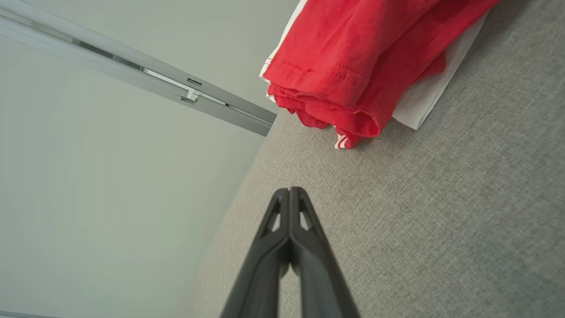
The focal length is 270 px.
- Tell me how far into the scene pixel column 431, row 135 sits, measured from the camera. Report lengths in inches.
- 7.3 inches.
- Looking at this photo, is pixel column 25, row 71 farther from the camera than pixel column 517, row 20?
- Yes.
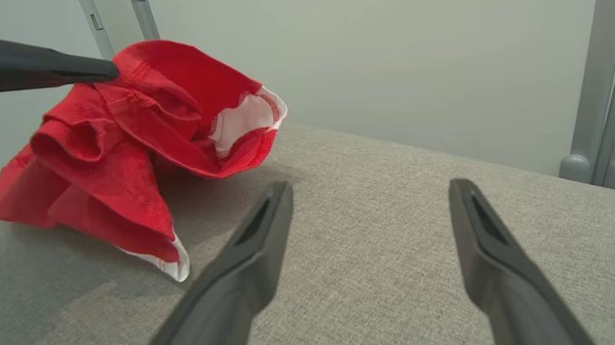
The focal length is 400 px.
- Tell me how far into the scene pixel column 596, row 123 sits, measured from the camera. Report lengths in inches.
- 18.0 inches.
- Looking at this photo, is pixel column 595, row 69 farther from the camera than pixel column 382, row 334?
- Yes.
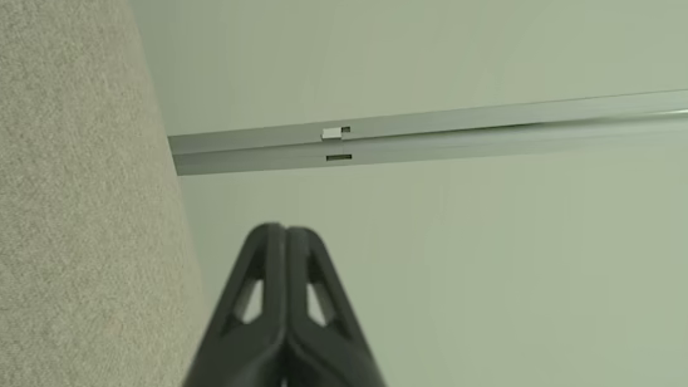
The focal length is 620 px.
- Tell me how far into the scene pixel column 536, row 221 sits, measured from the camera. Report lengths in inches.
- 31.2 inches.
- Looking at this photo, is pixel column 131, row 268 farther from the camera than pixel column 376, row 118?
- No.
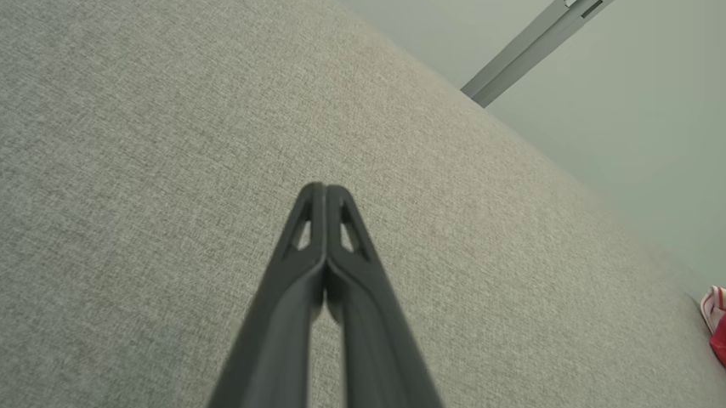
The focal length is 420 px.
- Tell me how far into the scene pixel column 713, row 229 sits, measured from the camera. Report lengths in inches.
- 34.7 inches.
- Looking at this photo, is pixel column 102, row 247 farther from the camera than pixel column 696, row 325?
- No.
